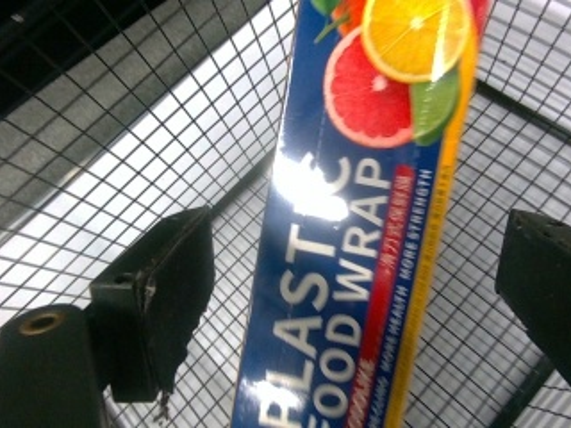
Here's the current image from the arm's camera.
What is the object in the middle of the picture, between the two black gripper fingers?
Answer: It is a long, mostly blue box of plastic food wrap.
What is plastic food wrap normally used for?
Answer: It is used to cover or wrap food to keep it fresh.
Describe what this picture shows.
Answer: A long blue box of plastic food wrap with citrus fruit printed on it lies in a black wire mesh basket, with black gripper fingers on either side.
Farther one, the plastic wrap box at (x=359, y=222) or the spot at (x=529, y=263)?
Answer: the plastic wrap box at (x=359, y=222)
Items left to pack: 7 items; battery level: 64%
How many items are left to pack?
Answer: 7 items
